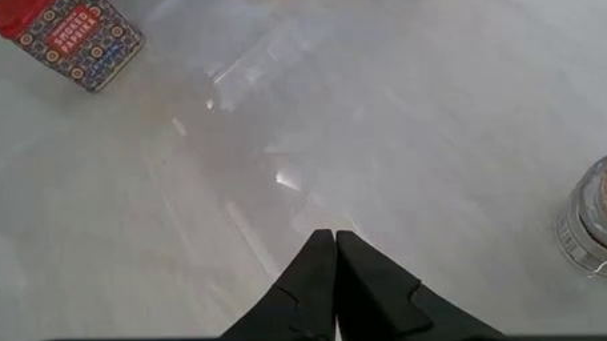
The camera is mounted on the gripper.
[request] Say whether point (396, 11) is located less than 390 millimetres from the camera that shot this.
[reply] yes
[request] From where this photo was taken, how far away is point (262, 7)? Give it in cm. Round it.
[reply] 32 centimetres
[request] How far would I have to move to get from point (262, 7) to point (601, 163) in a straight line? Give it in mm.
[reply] 245 millimetres
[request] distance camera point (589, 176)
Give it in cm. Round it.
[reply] 16 centimetres
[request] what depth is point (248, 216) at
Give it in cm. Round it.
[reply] 26 centimetres
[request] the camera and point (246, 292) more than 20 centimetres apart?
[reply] yes
